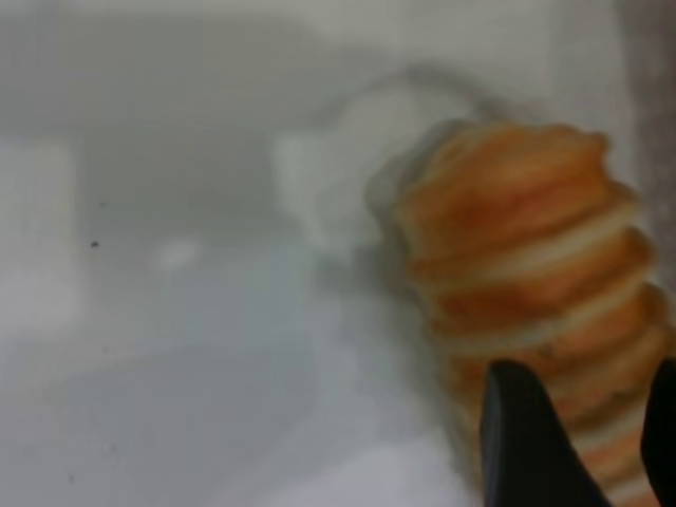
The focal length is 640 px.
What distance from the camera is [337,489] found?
0.192 metres

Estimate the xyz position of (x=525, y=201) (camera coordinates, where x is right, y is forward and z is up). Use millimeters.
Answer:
(42, 151, 14)

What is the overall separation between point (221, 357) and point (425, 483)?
0.076m

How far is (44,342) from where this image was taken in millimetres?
163

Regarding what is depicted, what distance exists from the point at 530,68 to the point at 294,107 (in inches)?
2.84

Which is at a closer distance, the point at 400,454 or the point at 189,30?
the point at 189,30

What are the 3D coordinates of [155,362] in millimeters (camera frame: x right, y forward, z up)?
(-50, 171, -27)

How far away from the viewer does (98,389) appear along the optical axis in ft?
0.552

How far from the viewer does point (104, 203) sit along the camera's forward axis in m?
0.162

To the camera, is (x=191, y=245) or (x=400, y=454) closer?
(x=191, y=245)

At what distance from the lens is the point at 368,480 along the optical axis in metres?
0.195

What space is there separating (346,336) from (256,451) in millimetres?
41

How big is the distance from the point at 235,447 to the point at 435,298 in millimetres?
70

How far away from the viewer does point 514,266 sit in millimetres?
152

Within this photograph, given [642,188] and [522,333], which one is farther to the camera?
[642,188]

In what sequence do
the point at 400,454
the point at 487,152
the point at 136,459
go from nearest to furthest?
the point at 487,152 < the point at 136,459 < the point at 400,454

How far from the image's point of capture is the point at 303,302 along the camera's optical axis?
0.181m

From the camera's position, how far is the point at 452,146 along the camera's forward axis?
162 millimetres

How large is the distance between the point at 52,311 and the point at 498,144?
116mm

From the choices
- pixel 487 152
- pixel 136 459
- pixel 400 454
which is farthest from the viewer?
pixel 400 454

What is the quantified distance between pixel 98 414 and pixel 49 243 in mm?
46

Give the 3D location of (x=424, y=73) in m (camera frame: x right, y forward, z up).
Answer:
(0.022, 0.182, 0.053)

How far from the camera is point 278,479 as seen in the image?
18.6cm
